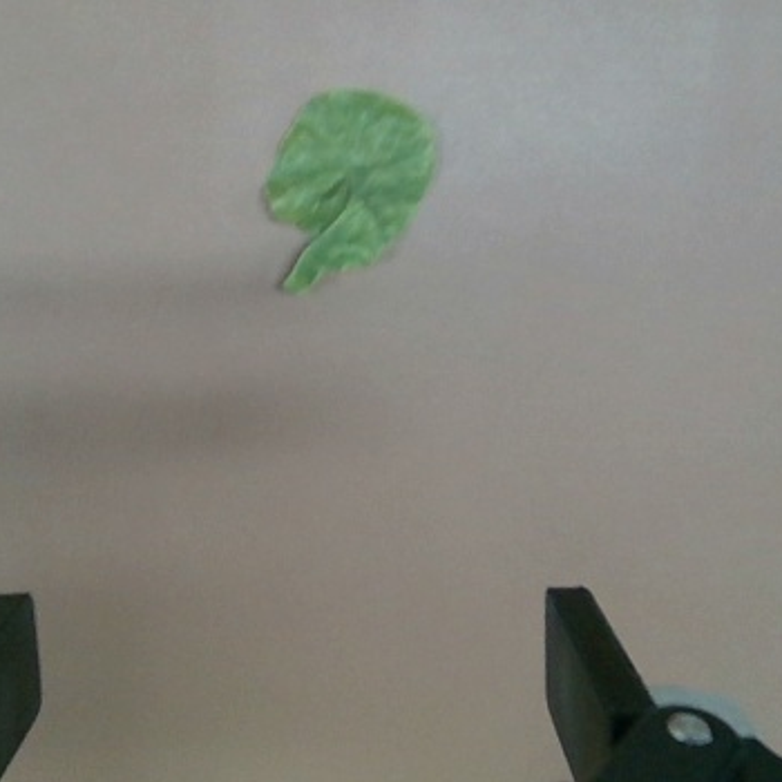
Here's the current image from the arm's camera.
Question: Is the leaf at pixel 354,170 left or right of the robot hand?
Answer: right

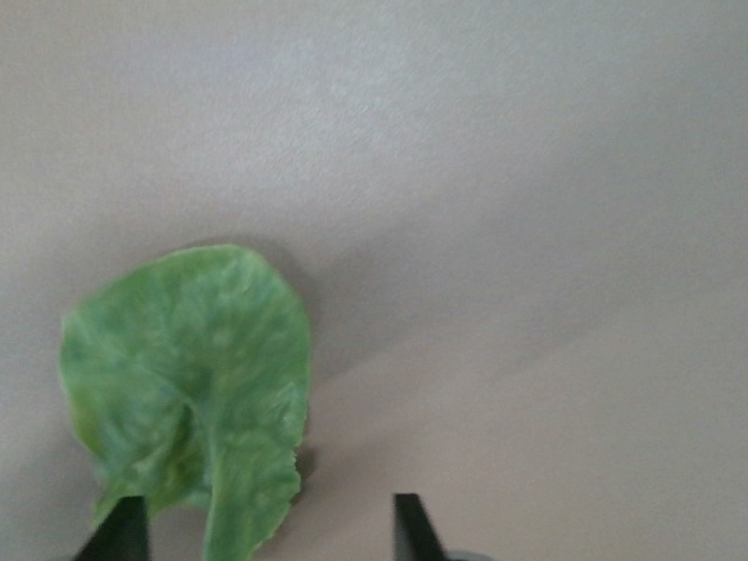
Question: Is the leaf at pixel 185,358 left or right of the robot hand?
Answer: left

